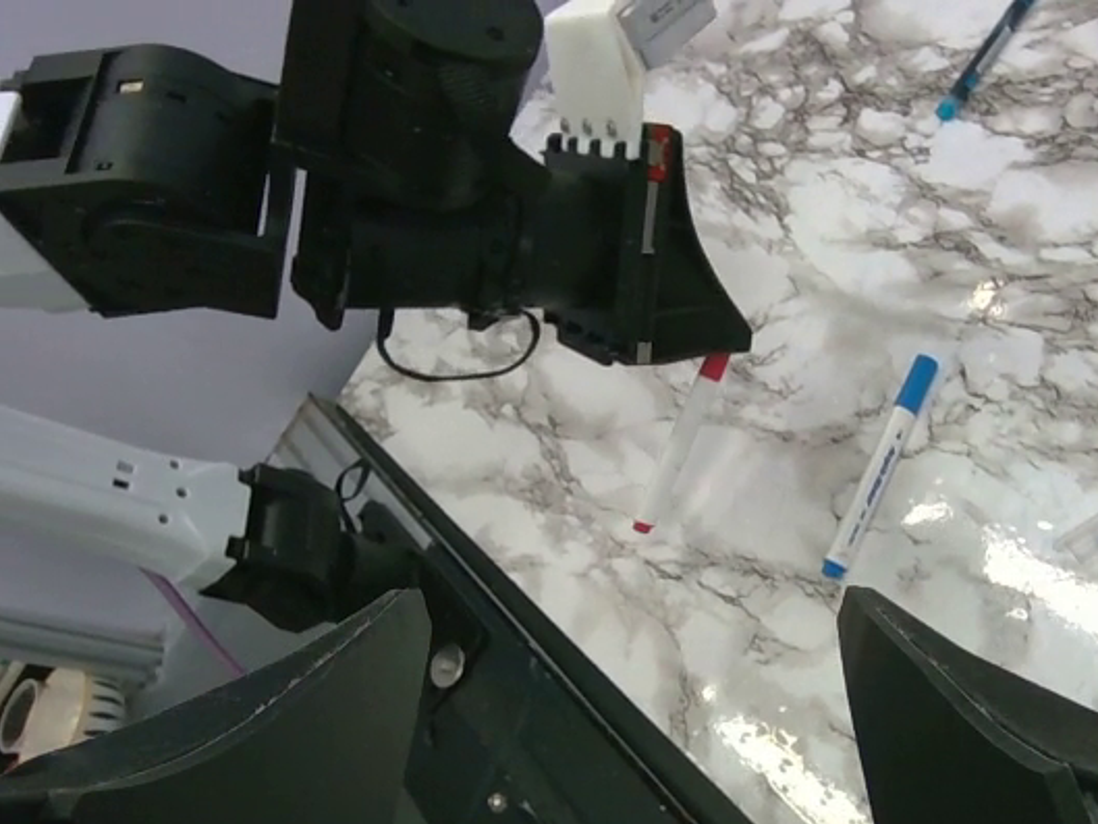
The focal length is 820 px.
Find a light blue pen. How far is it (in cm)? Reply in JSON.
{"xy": [920, 378], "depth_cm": 41.3}
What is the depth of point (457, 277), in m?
0.303
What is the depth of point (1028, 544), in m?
0.363
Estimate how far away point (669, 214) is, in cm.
34.7
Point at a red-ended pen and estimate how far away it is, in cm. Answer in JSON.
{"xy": [704, 395], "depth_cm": 44.6}
